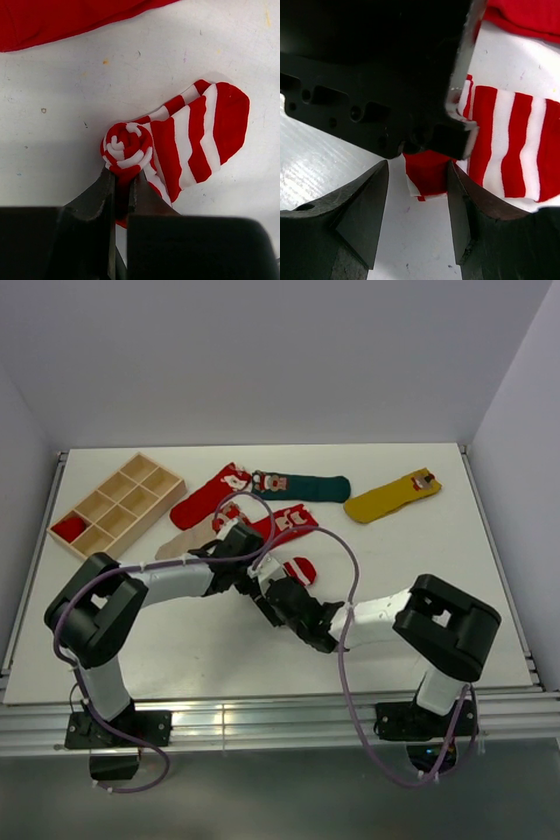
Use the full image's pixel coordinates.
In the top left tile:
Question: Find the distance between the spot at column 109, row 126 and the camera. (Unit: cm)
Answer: ~14.7 centimetres

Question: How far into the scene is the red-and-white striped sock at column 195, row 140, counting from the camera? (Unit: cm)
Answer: ~17.6 centimetres

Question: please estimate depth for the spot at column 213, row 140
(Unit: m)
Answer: ~0.190 metres

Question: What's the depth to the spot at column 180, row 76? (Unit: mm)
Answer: ~160 millimetres

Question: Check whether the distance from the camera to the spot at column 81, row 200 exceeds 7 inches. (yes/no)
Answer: no

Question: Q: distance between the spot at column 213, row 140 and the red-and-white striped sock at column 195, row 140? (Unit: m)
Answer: ~0.023 metres

